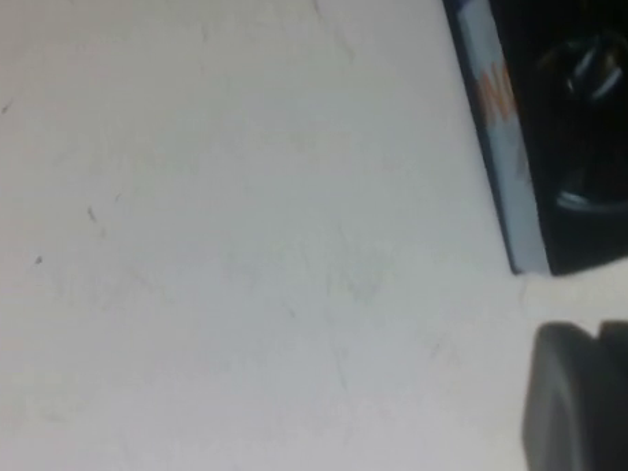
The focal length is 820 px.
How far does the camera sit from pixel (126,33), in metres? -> roughly 0.287 metres
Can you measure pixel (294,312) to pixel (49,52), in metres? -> roughly 0.126 metres
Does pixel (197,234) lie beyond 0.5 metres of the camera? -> no
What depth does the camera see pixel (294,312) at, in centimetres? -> roughly 30.0 centimetres
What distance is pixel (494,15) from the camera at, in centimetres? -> roughly 26.8 centimetres
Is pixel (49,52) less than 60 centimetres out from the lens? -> yes
